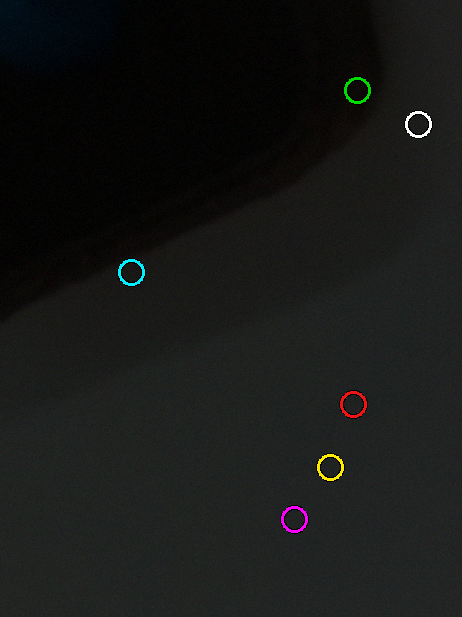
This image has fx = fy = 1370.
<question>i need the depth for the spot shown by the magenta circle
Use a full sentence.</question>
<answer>From the look of it, the spot shown by the magenta circle is 21.1 inches from the camera.</answer>
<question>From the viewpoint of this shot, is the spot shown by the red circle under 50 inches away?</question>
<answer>Yes.</answer>
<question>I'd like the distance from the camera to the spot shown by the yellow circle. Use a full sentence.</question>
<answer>The spot shown by the yellow circle has a depth from the camera of 20.6 inches.</answer>
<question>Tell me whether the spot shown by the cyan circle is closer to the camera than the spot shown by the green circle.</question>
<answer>No.</answer>
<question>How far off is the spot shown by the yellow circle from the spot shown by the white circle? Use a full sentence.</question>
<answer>The spot shown by the white circle and the spot shown by the yellow circle sit about 5.2 inches from each other.</answer>
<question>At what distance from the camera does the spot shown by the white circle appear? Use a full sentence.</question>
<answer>The distance between the lens and the spot shown by the white circle is 19.8 inches.</answer>
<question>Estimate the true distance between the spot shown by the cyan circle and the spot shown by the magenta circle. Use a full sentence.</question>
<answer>The vector from the spot shown by the cyan circle to the spot shown by the magenta circle has a length of 5.6 inches.</answer>
